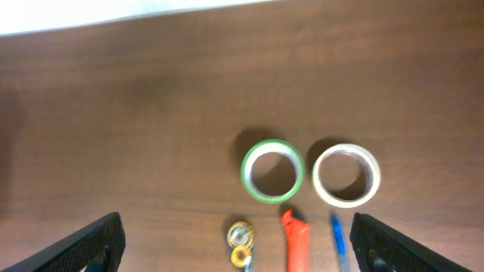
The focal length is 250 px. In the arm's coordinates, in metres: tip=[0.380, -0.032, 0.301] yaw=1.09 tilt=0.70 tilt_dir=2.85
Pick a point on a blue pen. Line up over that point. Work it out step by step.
Blue pen: at (338, 235)
Spot straight below the gripper: (271, 207)
Offset right in the picture ≈ 0.098 m
Offset up in the picture ≈ -0.038 m
Picture right, in the arm's axes = (cos(yaw), sin(yaw)) = (cos(1.09), sin(1.09)) = (0.462, 0.887)
Picture up, in the arm's axes = (-sin(yaw), cos(yaw)) = (-0.887, 0.462)
Move = offset right × picture right + offset up × picture up = 0.098 × (0.462, 0.887) + (-0.038) × (-0.887, 0.462) = (0.079, 0.069) m
New position = tip + move = (0.380, -0.032) + (0.079, 0.069) = (0.459, 0.037) m
Length of the move = √(0.079² + 0.069²) = 0.105 m
Lined up to begin with (within 0.02 m)? 0.105 ≥ 0.02, so no
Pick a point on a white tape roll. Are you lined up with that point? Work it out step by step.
White tape roll: at (353, 150)
Spot straight below the gripper: (271, 207)
Offset right in the picture ≈ 0.127 m
Offset up in the picture ≈ 0.083 m
Picture right, in the arm's axes = (cos(yaw), sin(yaw)) = (cos(1.09), sin(1.09)) = (0.462, 0.887)
Picture up, in the arm's axes = (-sin(yaw), cos(yaw)) = (-0.887, 0.462)
Move = offset right × picture right + offset up × picture up = 0.127 × (0.462, 0.887) + 0.083 × (-0.887, 0.462) = (-0.015, 0.151) m
New position = tip + move = (0.380, -0.032) + (-0.015, 0.151) = (0.365, 0.119) m
Length of the move = √((-0.015)² + 0.151²) = 0.152 m
Lined up (within 0.02 m)? 0.152 ≥ 0.02, so no
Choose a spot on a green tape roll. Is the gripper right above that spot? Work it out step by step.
Green tape roll: at (274, 146)
Spot straight below the gripper: (271, 207)
Offset right in the picture ≈ 0.010 m
Offset up in the picture ≈ 0.089 m
Picture right, in the arm's axes = (cos(yaw), sin(yaw)) = (cos(1.09), sin(1.09)) = (0.462, 0.887)
Picture up, in the arm's axes = (-sin(yaw), cos(yaw)) = (-0.887, 0.462)
Move = offset right × picture right + offset up × picture up = 0.010 × (0.462, 0.887) + 0.089 × (-0.887, 0.462) = (-0.074, 0.050) m
New position = tip + move = (0.380, -0.032) + (-0.074, 0.050) = (0.306, 0.018) m
Length of the move = √((-0.074)² + 0.050²) = 0.089 m
Lined up (within 0.02 m)? 0.089 ≥ 0.02, so no
